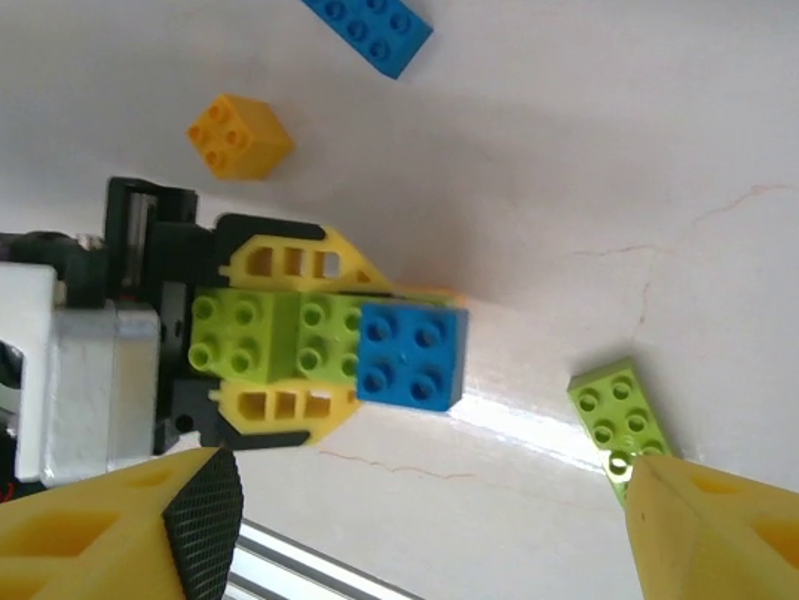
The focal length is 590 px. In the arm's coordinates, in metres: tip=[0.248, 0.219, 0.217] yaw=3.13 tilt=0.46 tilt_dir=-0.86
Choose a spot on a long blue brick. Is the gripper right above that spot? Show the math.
Long blue brick: at (364, 9)
Where the gripper would land: (560, 287)
Gap right in the picture: about -0.096 m
Gap up in the picture: about 0.134 m
Picture right, in the arm's axes = (cos(yaw), sin(yaw)) = (cos(3.13), sin(3.13)) = (-1.000, 0.012)
Picture up, in the arm's axes = (-sin(yaw), cos(yaw)) = (-0.012, -1.000)
Move = gap right * picture right + gap up * picture up = -0.096 * (-1.000, 0.012) + 0.134 * (-0.012, -1.000) = (0.094, -0.135) m
New position = tip + move = (0.248, 0.219) + (0.094, -0.135) = (0.342, 0.084) m
Length of the move = sqrt(0.094^2 + (-0.135)^2) = 0.165 m
Lined up (within 0.02 m)? 0.165 >= 0.02, so no
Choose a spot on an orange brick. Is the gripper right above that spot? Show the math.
Orange brick: at (238, 135)
Where the gripper would land: (560, 287)
Gap right in the picture: about -0.155 m
Gap up in the picture: about 0.073 m
Picture right, in the arm's axes = (cos(yaw), sin(yaw)) = (cos(3.13), sin(3.13)) = (-1.000, 0.012)
Picture up, in the arm's axes = (-sin(yaw), cos(yaw)) = (-0.012, -1.000)
Move = gap right * picture right + gap up * picture up = -0.155 * (-1.000, 0.012) + 0.073 * (-0.012, -1.000) = (0.154, -0.075) m
New position = tip + move = (0.248, 0.219) + (0.154, -0.075) = (0.402, 0.144) m
Length of the move = sqrt(0.154^2 + (-0.075)^2) = 0.171 m
Lined up (within 0.02 m)? 0.171 >= 0.02, so no
